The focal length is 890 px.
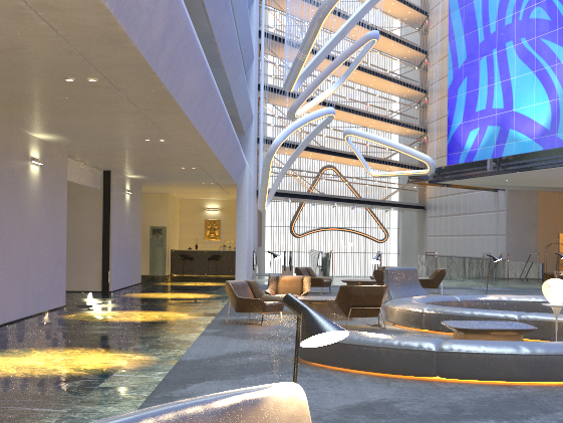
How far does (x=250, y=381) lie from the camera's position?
939 cm

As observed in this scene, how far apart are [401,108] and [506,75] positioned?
20681 mm

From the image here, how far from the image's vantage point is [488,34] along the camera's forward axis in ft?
122

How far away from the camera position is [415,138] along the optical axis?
62.4 metres

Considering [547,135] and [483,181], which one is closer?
[547,135]

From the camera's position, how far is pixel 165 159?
856 inches

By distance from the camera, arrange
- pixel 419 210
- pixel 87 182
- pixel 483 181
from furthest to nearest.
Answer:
pixel 419 210 > pixel 483 181 > pixel 87 182

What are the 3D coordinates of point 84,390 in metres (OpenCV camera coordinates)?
(-1.95, 1.77, 8.79)

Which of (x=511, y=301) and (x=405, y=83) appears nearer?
(x=511, y=301)

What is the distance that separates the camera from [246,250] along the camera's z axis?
100ft

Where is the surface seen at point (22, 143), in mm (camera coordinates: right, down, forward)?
(-4729, -1243, 16363)

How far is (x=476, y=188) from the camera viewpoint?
44.6 metres

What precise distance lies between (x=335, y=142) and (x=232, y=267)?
46.7 ft

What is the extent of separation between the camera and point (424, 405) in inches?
319

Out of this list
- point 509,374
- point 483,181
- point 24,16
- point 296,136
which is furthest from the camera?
point 296,136

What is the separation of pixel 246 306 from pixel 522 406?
8.27 metres

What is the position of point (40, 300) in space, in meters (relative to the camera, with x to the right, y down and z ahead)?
(-4.77, 1.77, 17.67)

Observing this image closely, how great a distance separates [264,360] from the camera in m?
11.1

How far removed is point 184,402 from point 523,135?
33340 millimetres

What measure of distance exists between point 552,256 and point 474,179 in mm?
10787

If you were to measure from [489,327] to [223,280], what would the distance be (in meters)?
22.1

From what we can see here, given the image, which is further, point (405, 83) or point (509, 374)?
point (405, 83)

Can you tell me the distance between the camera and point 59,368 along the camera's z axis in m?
10.3
